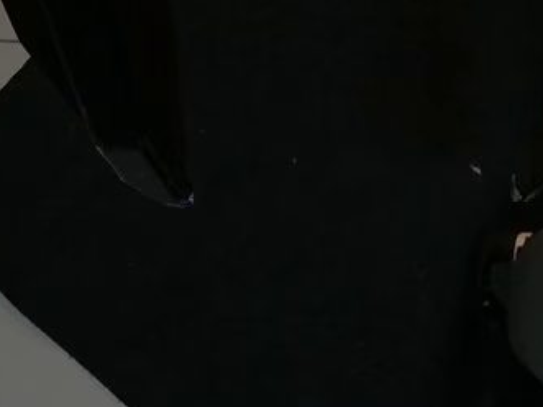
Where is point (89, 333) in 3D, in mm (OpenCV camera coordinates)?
(-188, 135, 666)

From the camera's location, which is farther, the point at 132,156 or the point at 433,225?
the point at 433,225

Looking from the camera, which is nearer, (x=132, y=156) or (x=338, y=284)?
(x=132, y=156)

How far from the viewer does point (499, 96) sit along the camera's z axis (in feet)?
2.173

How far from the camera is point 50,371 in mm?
661

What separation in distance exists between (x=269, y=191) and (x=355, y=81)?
0.487ft

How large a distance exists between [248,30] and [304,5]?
0.067 meters

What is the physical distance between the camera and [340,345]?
24.25 inches

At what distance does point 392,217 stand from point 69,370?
364 millimetres

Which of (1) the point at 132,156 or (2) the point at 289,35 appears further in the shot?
(2) the point at 289,35

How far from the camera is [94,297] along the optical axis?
0.677 meters

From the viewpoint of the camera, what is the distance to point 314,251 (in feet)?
2.134

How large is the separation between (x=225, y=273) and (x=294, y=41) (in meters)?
0.264

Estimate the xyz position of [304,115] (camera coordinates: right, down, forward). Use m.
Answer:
(0.036, -0.091, 0.698)

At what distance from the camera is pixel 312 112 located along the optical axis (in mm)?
697

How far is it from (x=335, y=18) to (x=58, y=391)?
1.611 ft

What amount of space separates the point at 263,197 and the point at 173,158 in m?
0.580

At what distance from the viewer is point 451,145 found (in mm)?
656

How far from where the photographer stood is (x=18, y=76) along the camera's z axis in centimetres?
78.3

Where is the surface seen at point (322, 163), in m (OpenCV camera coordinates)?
(0.053, -0.040, 0.677)

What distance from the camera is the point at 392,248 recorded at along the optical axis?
635 mm
